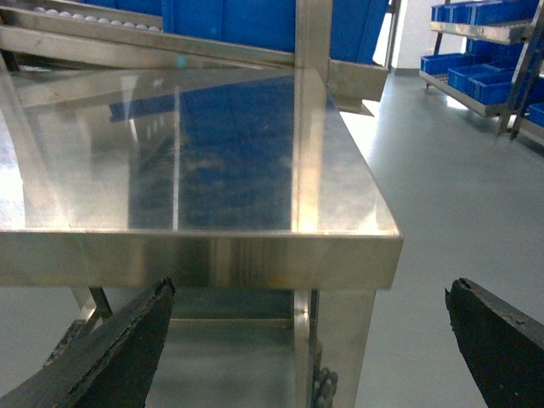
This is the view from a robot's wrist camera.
Quick one: depth of the spot at column 113, row 25? approximately 666 mm
Under 400 mm from the camera, the spot at column 95, row 60? True or false? false
Estimate depth: the spot at column 348, row 223. approximately 194 mm
Which is nearer in depth, the spot at column 338, row 342 or the spot at column 352, row 78? the spot at column 338, row 342
How long would a straight line from the spot at column 95, row 60 to the spot at column 220, row 231 be? approximately 654 mm
